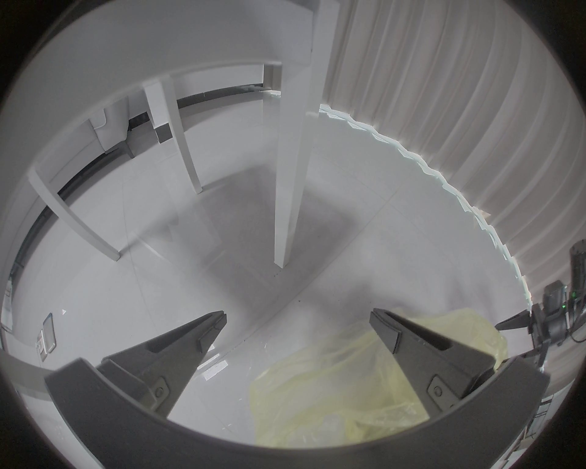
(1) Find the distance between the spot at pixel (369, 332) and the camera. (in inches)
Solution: It's roughly 12.0 in from the lens.
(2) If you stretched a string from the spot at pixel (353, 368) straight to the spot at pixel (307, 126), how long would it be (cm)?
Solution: Estimated: 40.5 cm.
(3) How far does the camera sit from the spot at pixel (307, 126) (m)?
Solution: I'd estimate 0.116 m.
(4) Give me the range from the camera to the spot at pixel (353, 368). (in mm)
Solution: About 254 mm.
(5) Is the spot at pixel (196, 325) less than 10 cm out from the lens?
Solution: yes
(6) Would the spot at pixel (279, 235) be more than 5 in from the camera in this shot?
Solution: yes
